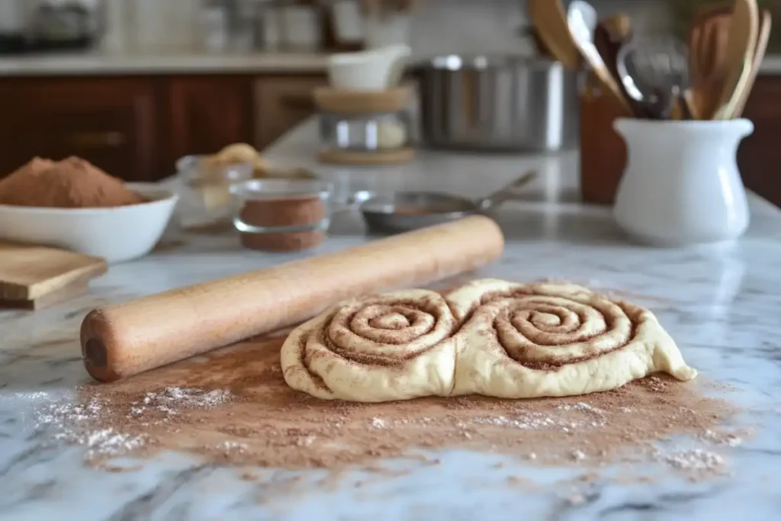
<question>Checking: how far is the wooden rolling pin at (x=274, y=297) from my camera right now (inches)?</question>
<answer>42.5 inches</answer>
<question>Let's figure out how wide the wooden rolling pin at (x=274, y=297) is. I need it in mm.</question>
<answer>48 millimetres</answer>
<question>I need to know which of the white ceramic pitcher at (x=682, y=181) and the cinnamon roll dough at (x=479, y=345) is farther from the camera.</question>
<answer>the white ceramic pitcher</answer>
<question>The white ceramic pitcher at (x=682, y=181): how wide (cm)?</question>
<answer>12.0 centimetres</answer>
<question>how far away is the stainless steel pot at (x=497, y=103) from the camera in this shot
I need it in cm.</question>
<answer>191.0 centimetres</answer>
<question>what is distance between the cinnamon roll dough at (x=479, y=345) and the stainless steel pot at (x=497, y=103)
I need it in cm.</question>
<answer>95.3 centimetres</answer>
